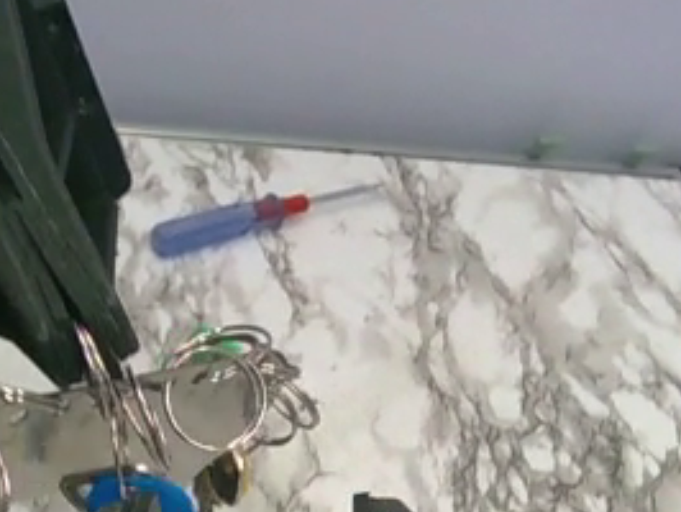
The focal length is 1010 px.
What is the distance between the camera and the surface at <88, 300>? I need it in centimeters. 17.8 centimeters
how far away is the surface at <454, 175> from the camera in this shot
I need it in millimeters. 824 millimeters
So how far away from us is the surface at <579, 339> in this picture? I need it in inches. 28.3 inches
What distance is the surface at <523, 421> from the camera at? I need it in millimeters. 645 millimeters
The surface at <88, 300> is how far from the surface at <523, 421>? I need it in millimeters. 504 millimeters
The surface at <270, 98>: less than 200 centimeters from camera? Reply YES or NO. YES
